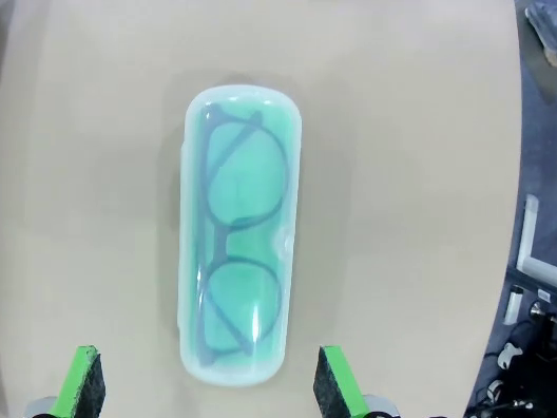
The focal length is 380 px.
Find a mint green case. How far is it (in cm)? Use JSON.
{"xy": [236, 235], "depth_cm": 19.9}
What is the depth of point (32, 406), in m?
0.101
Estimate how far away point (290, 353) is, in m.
0.238
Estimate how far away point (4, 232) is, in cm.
21.6
